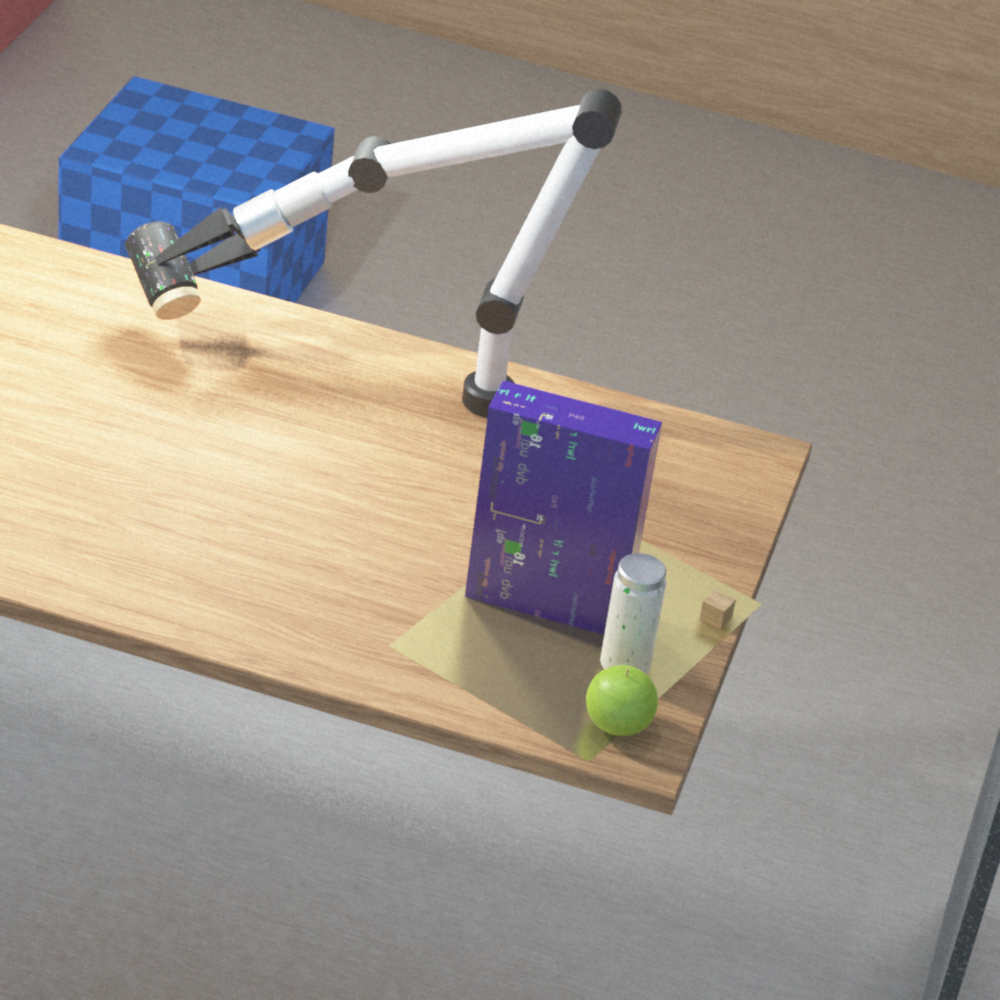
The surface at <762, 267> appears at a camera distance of 5.28 m.
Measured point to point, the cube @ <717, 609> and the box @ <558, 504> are 0.26 m apart.
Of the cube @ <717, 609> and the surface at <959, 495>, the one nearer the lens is the cube @ <717, 609>.
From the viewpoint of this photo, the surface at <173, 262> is 3.50 m away.
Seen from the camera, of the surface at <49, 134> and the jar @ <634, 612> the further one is the surface at <49, 134>.
